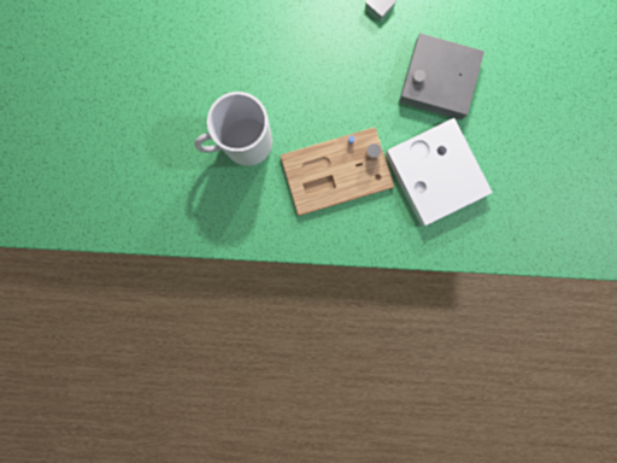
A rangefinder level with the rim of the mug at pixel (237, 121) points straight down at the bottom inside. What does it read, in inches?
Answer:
4.0 in
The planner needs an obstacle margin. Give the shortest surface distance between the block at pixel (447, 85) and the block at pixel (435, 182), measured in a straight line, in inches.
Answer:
0.4 in
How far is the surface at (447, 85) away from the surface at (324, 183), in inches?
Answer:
10.1 in
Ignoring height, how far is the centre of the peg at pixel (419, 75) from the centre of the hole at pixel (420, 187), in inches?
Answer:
7.0 in
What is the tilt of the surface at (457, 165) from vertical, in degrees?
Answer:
90°
